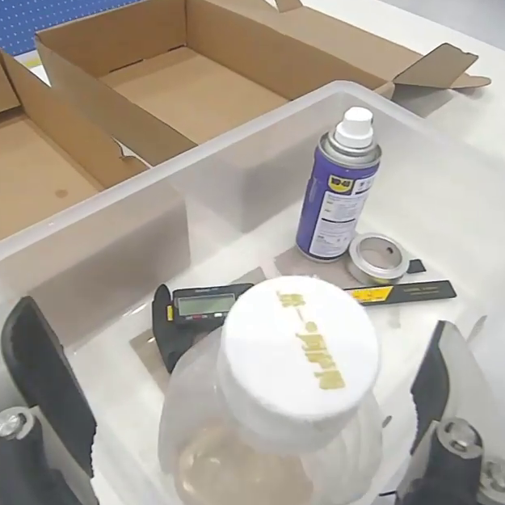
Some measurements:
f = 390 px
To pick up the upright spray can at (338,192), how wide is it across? The span of the upright spray can at (338,192) from edge to edge is 4.2 cm.
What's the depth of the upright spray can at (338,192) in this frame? The upright spray can at (338,192) appears at a camera distance of 26.1 cm.
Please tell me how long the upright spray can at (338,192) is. The longest measurement of the upright spray can at (338,192) is around 11.6 cm.
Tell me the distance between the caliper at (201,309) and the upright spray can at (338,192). The caliper at (201,309) and the upright spray can at (338,192) sit about 12.3 cm from each other.
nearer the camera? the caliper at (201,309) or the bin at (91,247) The nearer to the camera, of the caliper at (201,309) and the bin at (91,247), is the bin.
